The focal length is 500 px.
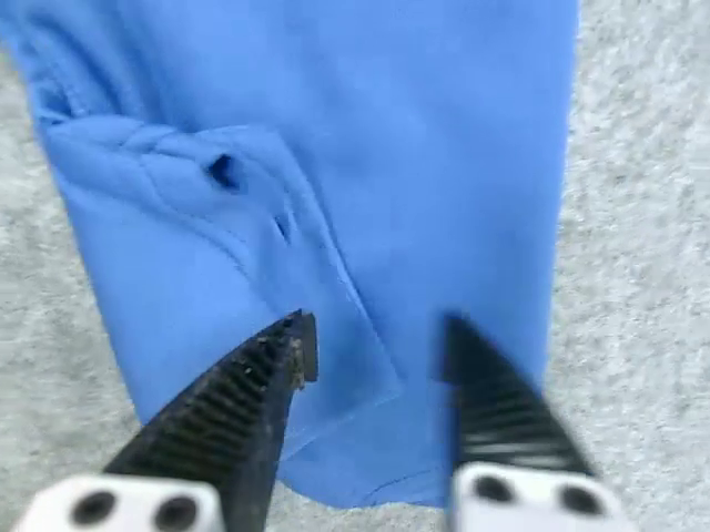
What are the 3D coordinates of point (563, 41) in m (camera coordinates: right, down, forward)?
(0.058, -0.059, 0.138)

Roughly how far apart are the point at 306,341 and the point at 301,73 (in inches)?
2.86

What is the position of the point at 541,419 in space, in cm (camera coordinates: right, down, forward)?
(3.5, 2.9, 9.1)

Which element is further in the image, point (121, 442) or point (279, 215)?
point (121, 442)

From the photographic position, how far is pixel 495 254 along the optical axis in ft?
0.535

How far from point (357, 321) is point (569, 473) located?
0.301 feet

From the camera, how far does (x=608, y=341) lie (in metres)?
0.200

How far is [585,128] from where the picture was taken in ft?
0.523

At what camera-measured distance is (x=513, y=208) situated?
15.7 centimetres

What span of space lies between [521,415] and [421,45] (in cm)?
9.7

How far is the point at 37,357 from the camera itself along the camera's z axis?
17.0cm

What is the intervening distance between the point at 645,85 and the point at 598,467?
16.9 centimetres

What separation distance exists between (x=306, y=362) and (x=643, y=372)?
0.519ft

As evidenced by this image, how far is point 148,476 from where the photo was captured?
0.079 m

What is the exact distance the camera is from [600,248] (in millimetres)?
180

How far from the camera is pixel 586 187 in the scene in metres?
0.169

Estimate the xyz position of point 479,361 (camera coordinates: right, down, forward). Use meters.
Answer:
(0.028, 0.022, 0.109)

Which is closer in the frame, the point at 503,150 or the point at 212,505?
the point at 212,505

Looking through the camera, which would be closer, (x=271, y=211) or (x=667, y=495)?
(x=271, y=211)

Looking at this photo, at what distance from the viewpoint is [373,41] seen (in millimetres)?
135

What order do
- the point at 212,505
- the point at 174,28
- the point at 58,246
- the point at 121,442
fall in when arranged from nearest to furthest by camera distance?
the point at 212,505, the point at 174,28, the point at 58,246, the point at 121,442

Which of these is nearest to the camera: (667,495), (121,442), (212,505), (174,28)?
(212,505)

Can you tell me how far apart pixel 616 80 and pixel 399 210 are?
0.076 metres
